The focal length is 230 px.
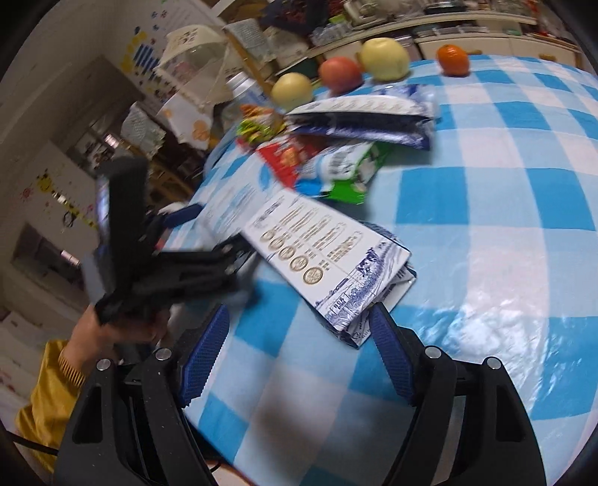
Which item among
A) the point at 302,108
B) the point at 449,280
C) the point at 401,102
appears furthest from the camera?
the point at 302,108

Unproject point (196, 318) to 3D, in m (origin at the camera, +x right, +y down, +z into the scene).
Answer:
(-0.119, 0.080, 0.234)

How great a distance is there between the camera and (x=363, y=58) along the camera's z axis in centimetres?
26.1

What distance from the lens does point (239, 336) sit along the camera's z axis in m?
0.185

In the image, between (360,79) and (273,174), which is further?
(360,79)

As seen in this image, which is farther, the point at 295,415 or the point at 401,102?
the point at 401,102

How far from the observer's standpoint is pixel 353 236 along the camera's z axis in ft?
0.435

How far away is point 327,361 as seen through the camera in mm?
134

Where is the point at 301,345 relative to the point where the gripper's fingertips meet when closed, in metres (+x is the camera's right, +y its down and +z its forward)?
(-0.001, 0.032, 0.021)

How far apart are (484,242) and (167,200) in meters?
3.455

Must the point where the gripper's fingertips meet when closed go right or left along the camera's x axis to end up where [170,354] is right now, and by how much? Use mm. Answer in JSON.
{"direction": "left", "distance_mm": 49}

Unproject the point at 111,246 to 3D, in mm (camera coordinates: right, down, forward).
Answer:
(-124, -1, 114)

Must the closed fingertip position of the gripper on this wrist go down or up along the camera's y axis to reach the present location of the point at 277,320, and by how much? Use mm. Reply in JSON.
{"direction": "down", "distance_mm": 20}

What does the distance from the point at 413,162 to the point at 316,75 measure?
4.812 ft

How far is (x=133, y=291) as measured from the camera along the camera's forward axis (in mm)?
130

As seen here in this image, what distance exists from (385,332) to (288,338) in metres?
0.087

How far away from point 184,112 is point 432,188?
1.501m

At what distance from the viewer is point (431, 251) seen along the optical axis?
132mm

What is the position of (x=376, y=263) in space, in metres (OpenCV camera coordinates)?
(0.039, 0.008, 0.116)

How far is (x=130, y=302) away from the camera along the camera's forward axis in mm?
130

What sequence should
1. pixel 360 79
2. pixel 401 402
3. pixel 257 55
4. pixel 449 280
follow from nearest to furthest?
pixel 401 402 < pixel 449 280 < pixel 360 79 < pixel 257 55

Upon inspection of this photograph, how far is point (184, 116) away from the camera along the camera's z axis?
3.713 feet

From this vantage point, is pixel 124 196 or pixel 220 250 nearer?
pixel 124 196

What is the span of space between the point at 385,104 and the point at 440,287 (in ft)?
0.521

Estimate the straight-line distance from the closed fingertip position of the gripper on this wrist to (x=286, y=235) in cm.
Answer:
5.7

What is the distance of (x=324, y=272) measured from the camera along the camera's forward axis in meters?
0.129

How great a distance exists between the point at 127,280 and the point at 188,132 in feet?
4.682
